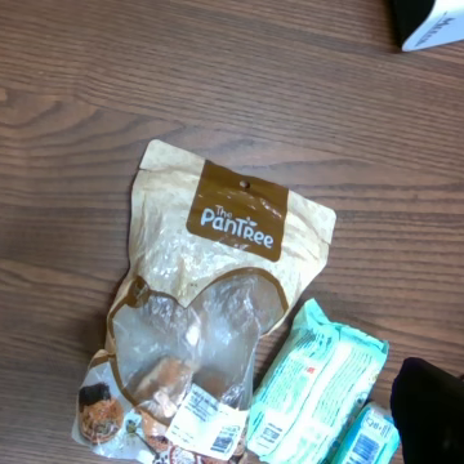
> If I add a logo on one half, which half keeps it off the teal packet at pixel x=320, y=378, right or left?
left
> If someone named the wrong side of the teal packet at pixel x=320, y=378 for the white barcode scanner from the camera's view, which side would a correction say: left or right?
right
> If you read the photo like a line of English text, does the white barcode scanner come after or before the middle?
after
> In top-left-origin pixel coordinates, would checking whether the y of the white barcode scanner exceeds the y of the teal packet at pixel x=320, y=378 return true?
no
